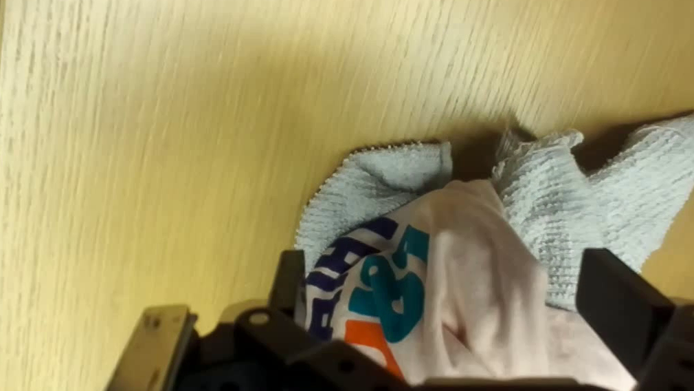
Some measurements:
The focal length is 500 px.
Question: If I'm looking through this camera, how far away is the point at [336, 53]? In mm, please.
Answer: 272 millimetres

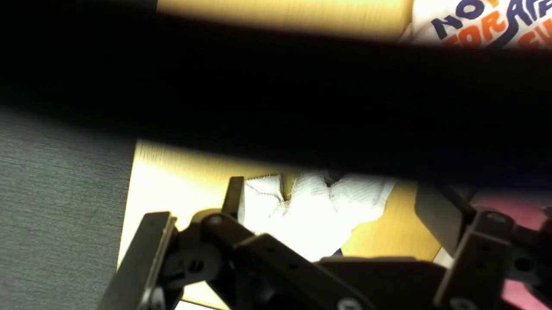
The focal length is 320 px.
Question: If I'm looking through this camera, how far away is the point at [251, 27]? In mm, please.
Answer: 470 millimetres

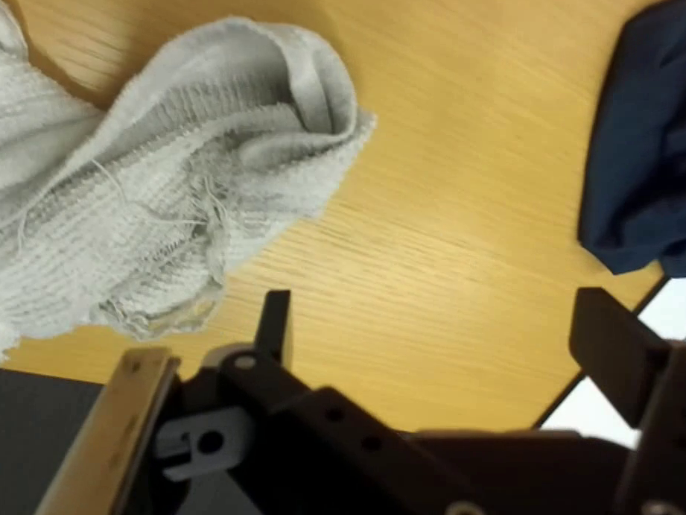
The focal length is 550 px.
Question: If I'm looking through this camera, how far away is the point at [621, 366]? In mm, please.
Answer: 138 millimetres

